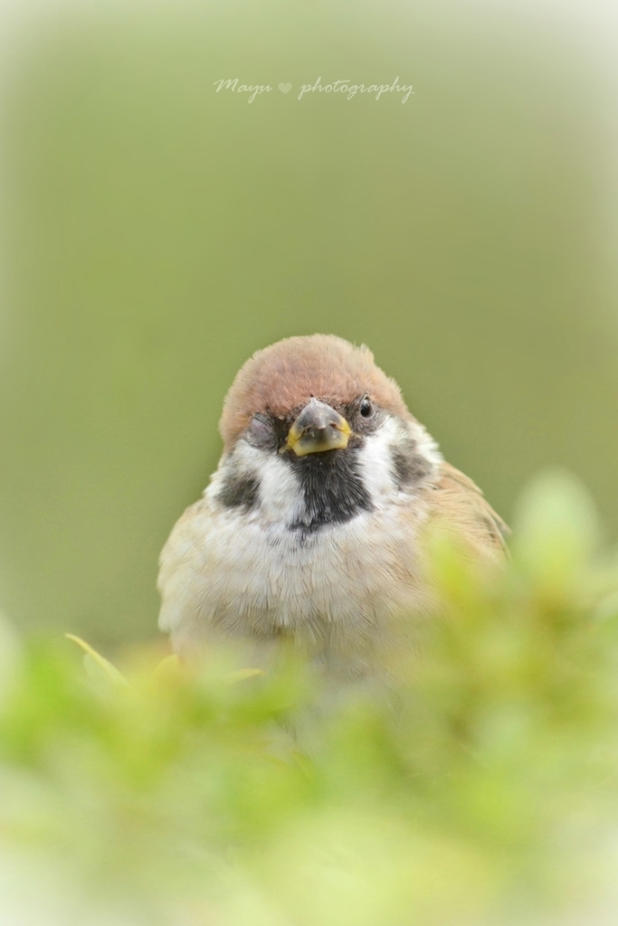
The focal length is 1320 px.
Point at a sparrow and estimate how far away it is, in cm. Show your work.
Position in the image: (317, 517)
Opposite edges: (253, 665), (378, 368)
Apparent span = √((378 − 253)² + (665 − 368)²) = 322 px
Actual span ≈ 5.6 cm
Depth = focal length × actual span / apparent span = 1320 × 5.6 / 322 = 23.0 cm
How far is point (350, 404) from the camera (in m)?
0.232
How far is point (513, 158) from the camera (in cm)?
31.6
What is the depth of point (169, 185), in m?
0.315
